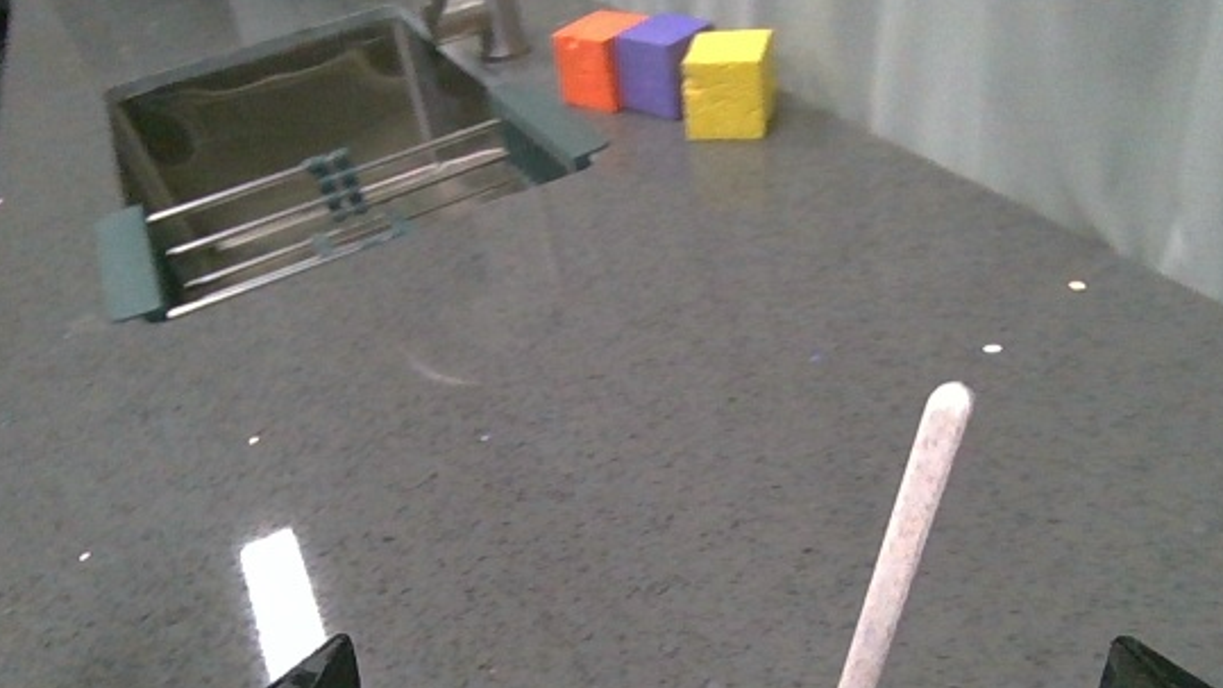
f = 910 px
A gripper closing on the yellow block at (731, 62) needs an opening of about 68 mm.
